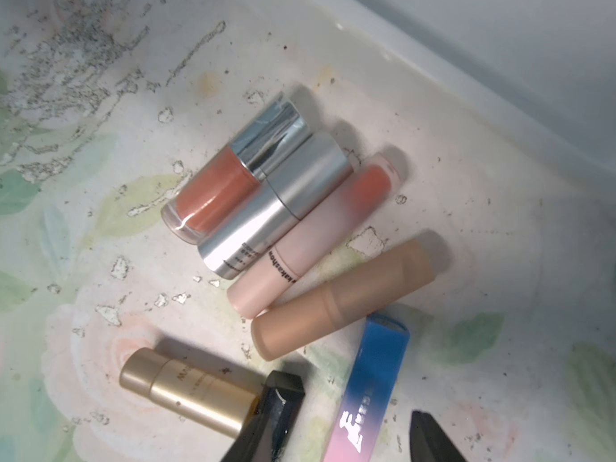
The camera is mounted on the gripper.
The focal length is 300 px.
Estimate depth: the silver tube seen at (275, 205).
Options: 107.3 cm | 26.5 cm | 13.1 cm | 53.3 cm
13.1 cm
distance camera the orange gloss seen at (234, 181)
Options: 13.7 cm | 23.8 cm | 7.9 cm
13.7 cm
Quick sanity check: the gold lipstick seen at (188, 391) more than 30 cm out from the camera?
Options: No | Yes
No
How much further away from here is pixel (20, 256) than the blue-and-pink lipstick seen at (369, 395)?
Options: 5.8 cm | 4.0 cm
5.8 cm
Could you estimate how far pixel (607, 42) is from the camera?
Options: 6.2 cm | 3.1 cm | 12.8 cm
12.8 cm
